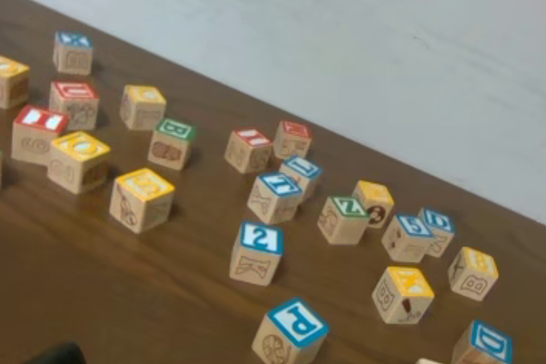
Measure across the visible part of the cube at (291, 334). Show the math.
Actual size ≈ 4.2 cm
Edge pixels: (264, 362), (314, 312)
Size in the image = √((314 - 264)² + (362 - 312)²) = 71 px
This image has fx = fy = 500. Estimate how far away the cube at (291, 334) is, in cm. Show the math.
Depth = focal length × actual size / size in the image = 500 × 4.2 / 71 = 29.6 cm
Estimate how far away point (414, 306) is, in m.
0.37
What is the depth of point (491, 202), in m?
0.63
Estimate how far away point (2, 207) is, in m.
0.32
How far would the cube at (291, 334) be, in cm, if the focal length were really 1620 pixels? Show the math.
Depth = focal length × actual size / size in the image = 1620 × 4.2 / 71 = 95.8 cm
